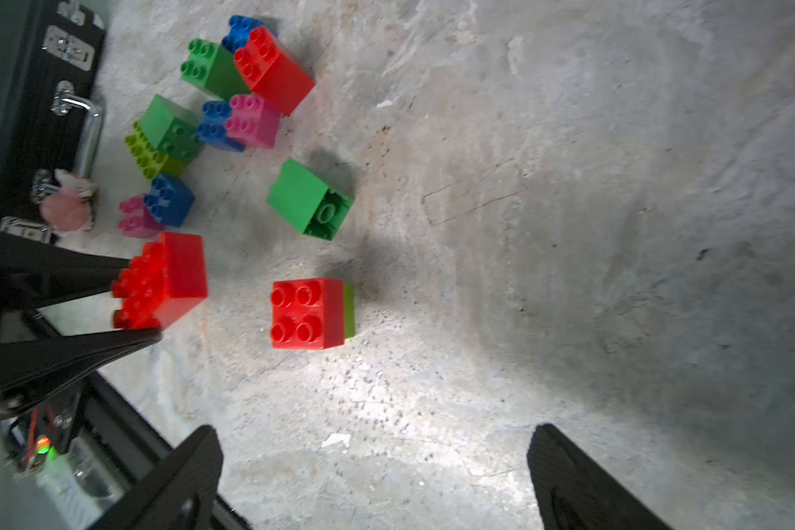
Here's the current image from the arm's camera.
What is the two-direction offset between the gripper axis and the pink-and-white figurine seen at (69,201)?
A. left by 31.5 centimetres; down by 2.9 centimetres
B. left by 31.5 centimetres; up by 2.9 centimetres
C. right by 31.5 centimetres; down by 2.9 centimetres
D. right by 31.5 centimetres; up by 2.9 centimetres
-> A. left by 31.5 centimetres; down by 2.9 centimetres
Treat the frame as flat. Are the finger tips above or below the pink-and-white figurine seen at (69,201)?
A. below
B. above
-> A. below
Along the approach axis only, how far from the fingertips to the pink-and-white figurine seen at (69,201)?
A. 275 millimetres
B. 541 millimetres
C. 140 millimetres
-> A. 275 millimetres
